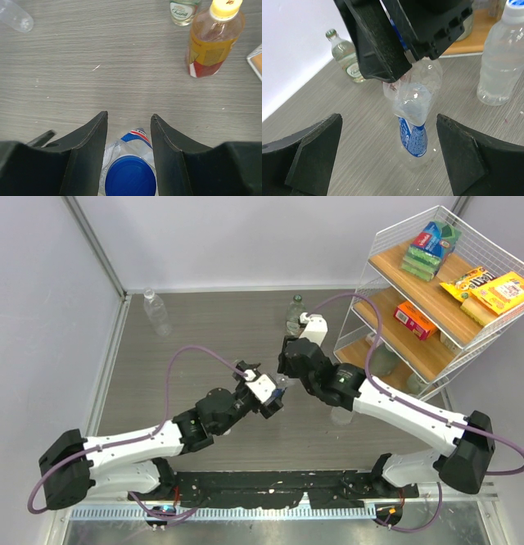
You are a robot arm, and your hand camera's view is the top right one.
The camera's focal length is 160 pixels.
How far do the fingertips need to slide left or right to match up with the white-and-blue cap seen at (513,13) in mm? Leave out the unit. Use signs: + is right. +148
Tool tip moves 51 mm along its heading. Still short of the white-and-blue cap seen at (513,13) afterwards? True or false? True
